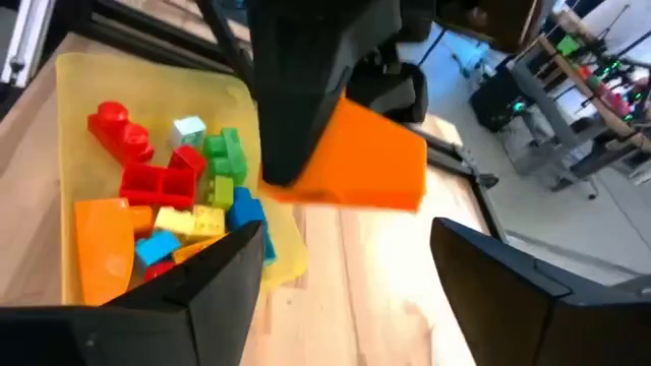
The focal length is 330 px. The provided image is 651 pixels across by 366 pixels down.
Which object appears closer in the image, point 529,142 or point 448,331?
point 448,331

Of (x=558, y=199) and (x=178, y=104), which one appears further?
(x=558, y=199)

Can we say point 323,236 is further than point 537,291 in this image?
Yes

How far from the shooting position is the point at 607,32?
138.83 inches

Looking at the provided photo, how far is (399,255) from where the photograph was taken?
0.476 meters

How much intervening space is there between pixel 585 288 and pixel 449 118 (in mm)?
3495

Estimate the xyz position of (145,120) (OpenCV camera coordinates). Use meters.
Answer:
(-0.206, -0.070, 0.382)

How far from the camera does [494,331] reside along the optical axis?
0.075m

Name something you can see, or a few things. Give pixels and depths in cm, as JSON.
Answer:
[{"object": "held wedge", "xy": [378, 161], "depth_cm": 11.4}]

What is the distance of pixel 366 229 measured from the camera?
473 mm

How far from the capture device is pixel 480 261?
0.260ft

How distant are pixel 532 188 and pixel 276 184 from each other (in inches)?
150.83

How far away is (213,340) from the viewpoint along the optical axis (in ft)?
0.224

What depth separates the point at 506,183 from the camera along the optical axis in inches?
121.88

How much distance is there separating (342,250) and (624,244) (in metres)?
4.691

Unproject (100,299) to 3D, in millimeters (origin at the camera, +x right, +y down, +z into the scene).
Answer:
(-163, 86, 240)

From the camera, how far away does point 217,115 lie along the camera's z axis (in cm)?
44.1

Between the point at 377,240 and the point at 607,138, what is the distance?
12.458 feet
